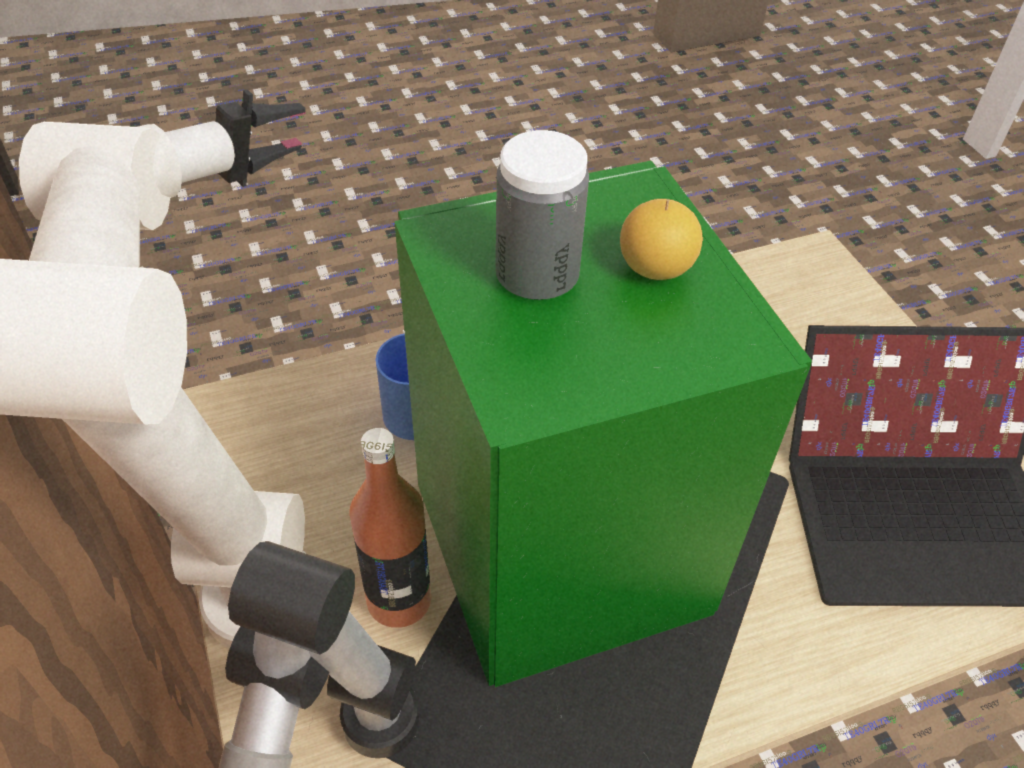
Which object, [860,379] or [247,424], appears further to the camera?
[247,424]

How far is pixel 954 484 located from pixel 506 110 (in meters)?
2.579

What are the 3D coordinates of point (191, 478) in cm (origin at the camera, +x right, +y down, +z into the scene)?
(-25.9, 7.6, 76.8)

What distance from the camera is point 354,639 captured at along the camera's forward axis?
2.516 feet

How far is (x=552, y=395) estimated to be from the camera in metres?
0.761

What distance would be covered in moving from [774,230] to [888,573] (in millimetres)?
2080

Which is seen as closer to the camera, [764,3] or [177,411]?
[177,411]

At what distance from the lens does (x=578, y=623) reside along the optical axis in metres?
1.001

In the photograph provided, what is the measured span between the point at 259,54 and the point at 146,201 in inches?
118.10

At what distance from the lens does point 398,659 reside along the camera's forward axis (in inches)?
36.36

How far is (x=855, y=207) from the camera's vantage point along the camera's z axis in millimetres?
3140

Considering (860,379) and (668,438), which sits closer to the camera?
(668,438)

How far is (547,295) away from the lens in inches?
32.40

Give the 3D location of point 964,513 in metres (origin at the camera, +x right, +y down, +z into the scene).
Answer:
(0.570, 0.163, 1.198)

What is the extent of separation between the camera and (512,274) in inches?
32.04

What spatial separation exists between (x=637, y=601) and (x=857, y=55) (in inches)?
133.85

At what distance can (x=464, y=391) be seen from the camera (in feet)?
2.527
